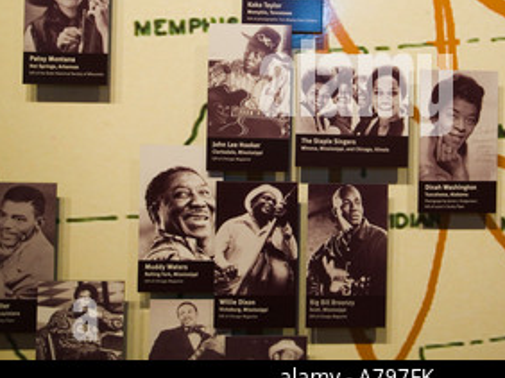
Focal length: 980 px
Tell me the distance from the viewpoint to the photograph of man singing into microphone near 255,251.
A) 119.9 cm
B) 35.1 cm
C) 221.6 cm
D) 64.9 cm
A) 119.9 cm
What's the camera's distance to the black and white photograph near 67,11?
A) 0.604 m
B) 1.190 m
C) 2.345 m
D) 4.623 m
B) 1.190 m
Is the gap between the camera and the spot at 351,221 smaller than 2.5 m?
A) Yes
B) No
A) Yes
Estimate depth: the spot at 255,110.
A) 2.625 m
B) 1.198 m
B) 1.198 m
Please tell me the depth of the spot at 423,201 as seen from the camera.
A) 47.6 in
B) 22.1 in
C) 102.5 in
A) 47.6 in
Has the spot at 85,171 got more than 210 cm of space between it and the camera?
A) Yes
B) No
B) No
